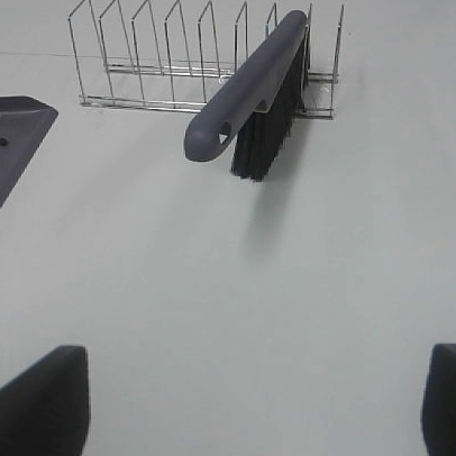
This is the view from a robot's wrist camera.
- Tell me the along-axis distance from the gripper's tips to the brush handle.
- ~371 mm
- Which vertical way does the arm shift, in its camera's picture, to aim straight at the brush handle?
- up
